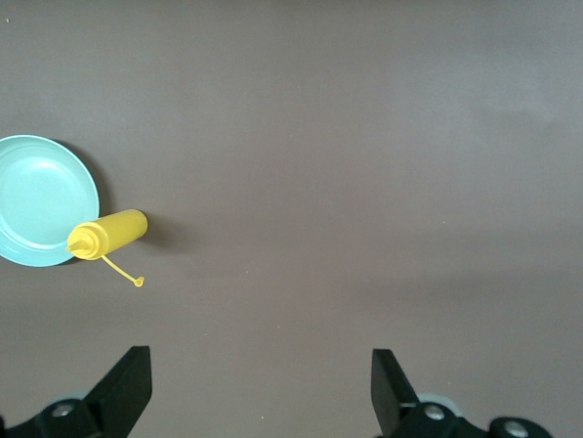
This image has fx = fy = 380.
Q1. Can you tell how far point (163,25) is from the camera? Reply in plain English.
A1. The camera is separated from point (163,25) by 54.8 centimetres.

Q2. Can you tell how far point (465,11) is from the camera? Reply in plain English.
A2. The camera is separated from point (465,11) by 55.1 centimetres.

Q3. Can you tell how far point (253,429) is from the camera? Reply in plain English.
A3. The camera is separated from point (253,429) by 65.0 centimetres.

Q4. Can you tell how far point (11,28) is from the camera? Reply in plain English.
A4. The camera is separated from point (11,28) by 54.6 centimetres.

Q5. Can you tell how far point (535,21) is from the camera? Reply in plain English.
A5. The camera is separated from point (535,21) by 55.5 centimetres.

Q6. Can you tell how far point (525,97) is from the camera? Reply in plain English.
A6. The camera is separated from point (525,97) by 57.1 centimetres.

